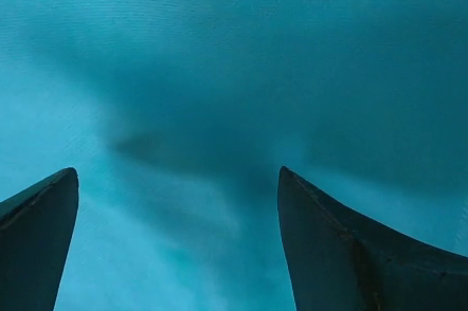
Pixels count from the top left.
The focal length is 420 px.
1. Ignoring left-right and up-down, how far ahead of the fingers along the gripper's axis is the cloth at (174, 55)?
1.3 inches
